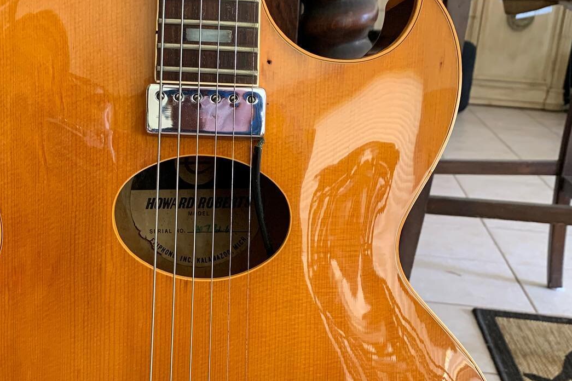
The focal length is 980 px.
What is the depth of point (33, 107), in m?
0.568
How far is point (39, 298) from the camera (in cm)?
57.9
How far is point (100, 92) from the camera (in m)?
0.566
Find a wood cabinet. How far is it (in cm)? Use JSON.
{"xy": [493, 35], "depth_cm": 278.8}
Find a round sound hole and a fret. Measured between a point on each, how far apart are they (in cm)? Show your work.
Round sound hole: at (201, 218), depth: about 66.6 cm
Fret: at (208, 47), depth: about 56.9 cm
Gap in the image plane: about 9.3 cm
Depth gap = 66.6 - 56.9 = 9.7 cm
Straight-line distance = sqrt(gap in the image plane^2 + depth gap^2) = sqrt(9.3^2 + 9.7^2) = 13.4 cm
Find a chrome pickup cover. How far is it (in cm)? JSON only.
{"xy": [204, 110], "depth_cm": 57.2}
